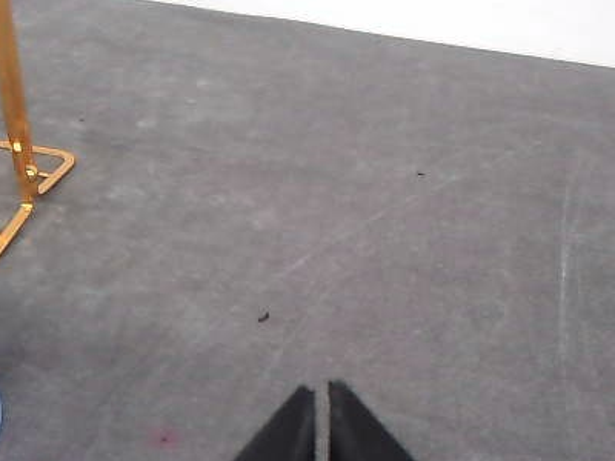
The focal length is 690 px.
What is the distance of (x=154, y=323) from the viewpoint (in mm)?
303

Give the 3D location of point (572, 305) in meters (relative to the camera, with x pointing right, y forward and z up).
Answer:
(0.133, 0.345, -0.037)

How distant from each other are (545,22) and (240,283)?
0.475 meters

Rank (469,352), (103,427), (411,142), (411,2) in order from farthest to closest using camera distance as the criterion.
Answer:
(411,2), (411,142), (469,352), (103,427)

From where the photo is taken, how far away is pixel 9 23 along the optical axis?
12.24 inches

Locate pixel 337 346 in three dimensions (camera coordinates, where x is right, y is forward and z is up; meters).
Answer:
(0.013, 0.303, -0.051)

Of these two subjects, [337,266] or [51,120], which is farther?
[51,120]

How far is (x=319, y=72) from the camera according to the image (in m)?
0.584

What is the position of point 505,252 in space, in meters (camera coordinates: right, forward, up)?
(0.109, 0.380, -0.012)

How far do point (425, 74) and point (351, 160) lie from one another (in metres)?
0.193

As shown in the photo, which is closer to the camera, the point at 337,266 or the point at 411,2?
the point at 337,266

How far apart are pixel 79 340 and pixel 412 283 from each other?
16.0 centimetres

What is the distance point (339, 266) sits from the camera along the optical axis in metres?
0.353

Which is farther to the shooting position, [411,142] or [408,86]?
[408,86]

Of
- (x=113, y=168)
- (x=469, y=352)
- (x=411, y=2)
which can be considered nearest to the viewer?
(x=469, y=352)

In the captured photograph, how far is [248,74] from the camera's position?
22.17 inches

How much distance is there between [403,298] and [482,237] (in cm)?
8.0

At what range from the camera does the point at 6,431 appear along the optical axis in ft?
0.818

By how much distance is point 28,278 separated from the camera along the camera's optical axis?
32.0cm

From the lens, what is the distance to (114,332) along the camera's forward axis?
0.296 metres

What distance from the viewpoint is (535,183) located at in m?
0.453

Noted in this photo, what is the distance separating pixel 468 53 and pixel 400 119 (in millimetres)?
196

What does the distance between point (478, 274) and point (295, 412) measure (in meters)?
0.266
